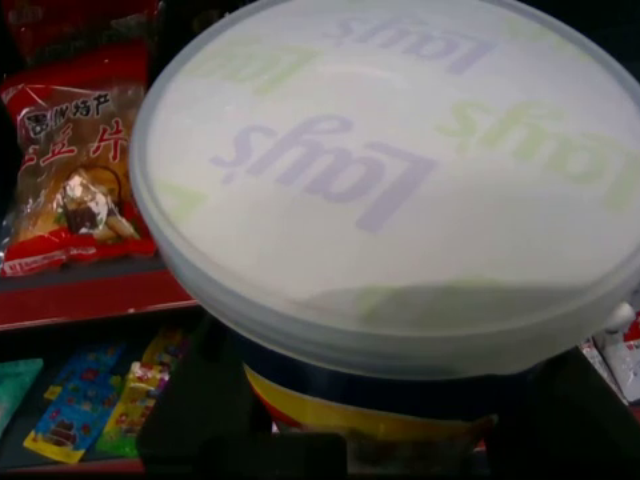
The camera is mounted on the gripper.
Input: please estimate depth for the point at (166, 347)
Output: 33.0 inches
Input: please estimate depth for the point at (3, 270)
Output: 17.9 inches
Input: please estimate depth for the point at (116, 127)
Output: 18.0 inches
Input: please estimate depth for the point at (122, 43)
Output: 20.3 inches
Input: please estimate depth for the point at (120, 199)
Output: 16.8 inches
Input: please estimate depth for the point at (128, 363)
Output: 32.5 inches
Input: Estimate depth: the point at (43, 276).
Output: 17.1 inches
